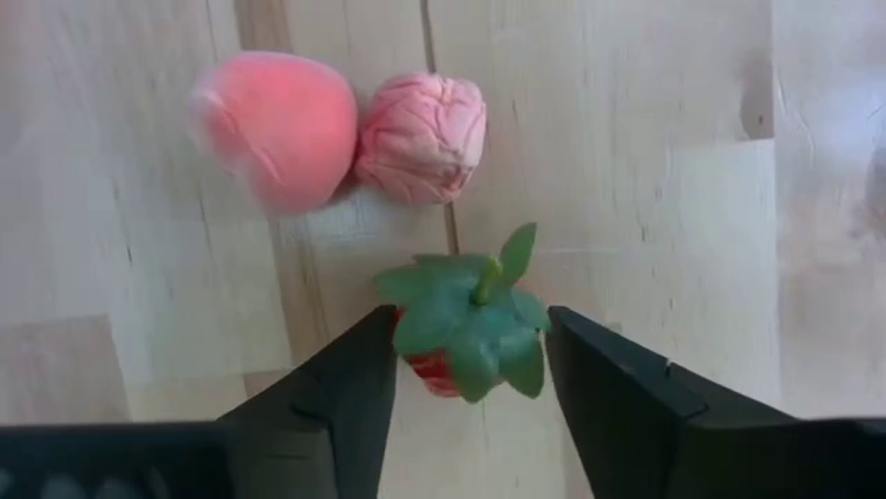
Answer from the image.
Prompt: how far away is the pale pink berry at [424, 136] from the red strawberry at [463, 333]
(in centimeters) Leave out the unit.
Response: 4

